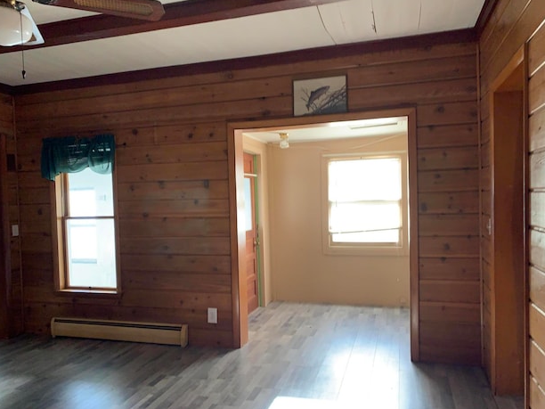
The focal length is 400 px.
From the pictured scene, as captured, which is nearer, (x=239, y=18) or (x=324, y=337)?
(x=239, y=18)

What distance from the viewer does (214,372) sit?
3169 mm

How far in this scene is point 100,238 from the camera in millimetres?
4119

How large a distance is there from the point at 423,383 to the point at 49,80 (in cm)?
434

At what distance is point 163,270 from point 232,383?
53.2 inches

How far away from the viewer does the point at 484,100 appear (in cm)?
285

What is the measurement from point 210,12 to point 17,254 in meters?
3.35

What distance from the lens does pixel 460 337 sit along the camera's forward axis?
3.13 metres

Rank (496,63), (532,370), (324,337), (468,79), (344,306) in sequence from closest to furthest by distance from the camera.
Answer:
(532,370)
(496,63)
(468,79)
(324,337)
(344,306)

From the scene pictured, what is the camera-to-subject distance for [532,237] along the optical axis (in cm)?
180

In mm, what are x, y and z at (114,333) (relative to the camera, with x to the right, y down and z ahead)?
(-1539, 1258, 3904)

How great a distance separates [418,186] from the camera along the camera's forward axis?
3.18 metres

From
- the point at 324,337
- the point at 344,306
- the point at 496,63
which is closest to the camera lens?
the point at 496,63

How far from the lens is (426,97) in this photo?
124 inches

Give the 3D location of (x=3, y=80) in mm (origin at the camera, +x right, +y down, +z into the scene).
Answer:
(-2667, -1225, 3988)

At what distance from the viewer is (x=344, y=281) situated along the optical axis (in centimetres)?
545

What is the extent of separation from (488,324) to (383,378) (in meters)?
0.85

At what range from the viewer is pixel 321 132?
15.9 feet

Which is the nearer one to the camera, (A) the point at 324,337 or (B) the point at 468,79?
(B) the point at 468,79

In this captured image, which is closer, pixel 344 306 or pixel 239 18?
pixel 239 18

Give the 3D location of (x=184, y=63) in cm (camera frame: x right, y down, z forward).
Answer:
(-80, -128, 365)

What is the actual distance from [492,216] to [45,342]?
163 inches

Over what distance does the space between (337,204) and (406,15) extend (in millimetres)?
3120
